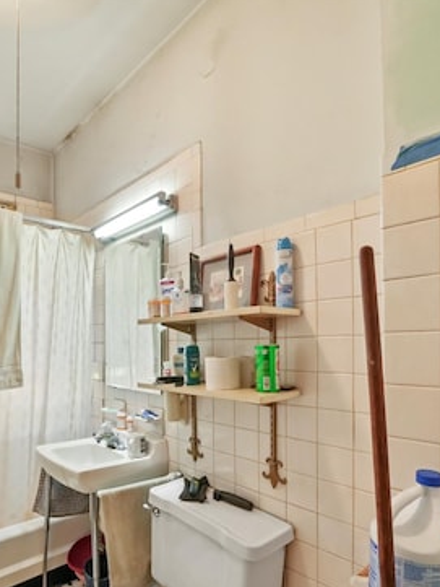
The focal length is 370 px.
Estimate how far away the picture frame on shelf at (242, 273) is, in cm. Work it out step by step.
Opposite edges: (241, 247), (241, 306)
Actual span ≈ 22.1 cm
Apparent span = 306 - 247 = 59 px
Distance = focal length · actual span / apparent span = 370 · 22.1 / 59 = 138.6 cm
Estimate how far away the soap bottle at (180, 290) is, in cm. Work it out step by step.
Opposite edges: (179, 270), (181, 313)
Actual span ≈ 18.2 cm
Apparent span = √((181 - 179)² + (313 - 270)²) = 43 px
Distance = focal length · actual span / apparent span = 370 · 18.2 / 43 = 156.6 cm
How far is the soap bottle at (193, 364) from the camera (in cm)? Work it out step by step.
Opposite edges: (191, 342), (193, 385)
Actual span ≈ 17.3 cm
Apparent span = √((193 - 191)² + (385 - 342)²) = 43 px
Distance = focal length · actual span / apparent span = 370 · 17.3 / 43 = 148.9 cm
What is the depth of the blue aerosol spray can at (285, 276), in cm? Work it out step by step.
Opposite edges: (284, 236), (284, 308)
Actual span ≈ 22.9 cm
Apparent span = 308 - 236 = 72 px
Distance = focal length · actual span / apparent span = 370 · 22.9 / 72 = 117.7 cm
